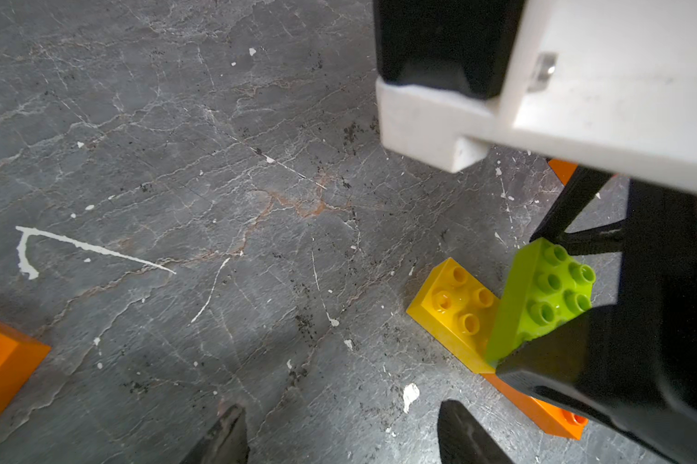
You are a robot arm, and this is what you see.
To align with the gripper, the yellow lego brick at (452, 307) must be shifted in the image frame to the left.
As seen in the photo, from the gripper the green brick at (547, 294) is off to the right.
